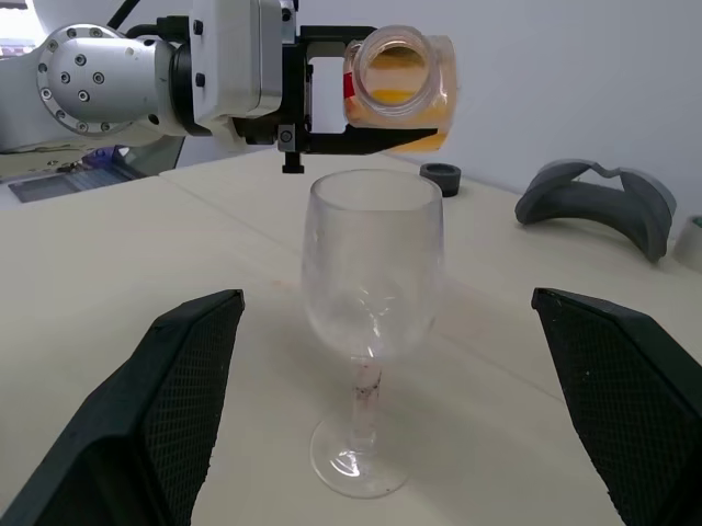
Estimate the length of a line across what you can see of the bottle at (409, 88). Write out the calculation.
Physical size ≈ 5.3 cm
Endpoints: (343, 88), (456, 88)
Apparent size = 456 - 343 = 113 px
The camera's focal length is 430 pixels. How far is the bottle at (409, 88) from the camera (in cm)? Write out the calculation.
Distance from the camera = focal length * physical size / apparent size = 430 * 5.3 / 113 = 20.2 cm
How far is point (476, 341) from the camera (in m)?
0.355
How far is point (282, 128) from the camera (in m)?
0.220
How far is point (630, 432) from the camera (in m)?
0.069
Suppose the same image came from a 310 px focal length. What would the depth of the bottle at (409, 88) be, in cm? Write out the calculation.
Distance from the camera = focal length * physical size / apparent size = 310 * 5.3 / 113 = 14.5 cm
